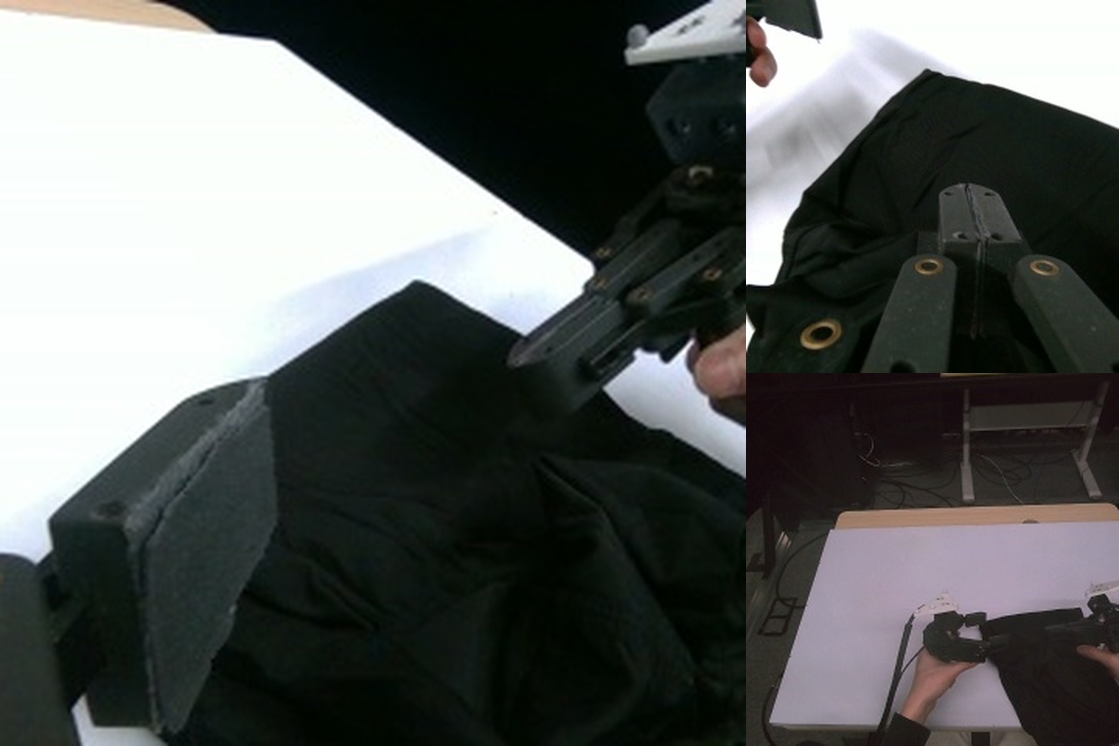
Comparing how far the spot at pixel [722, 135] and the spot at pixel [216, 697] are from the camera, the nearer is the spot at pixel [216, 697].
The scene depth at the bunched black cloth at [477, 526] is 22.0 centimeters.
Between the spot at pixel [210, 303] and the spot at pixel [632, 51], the one closer to the camera is the spot at pixel [632, 51].
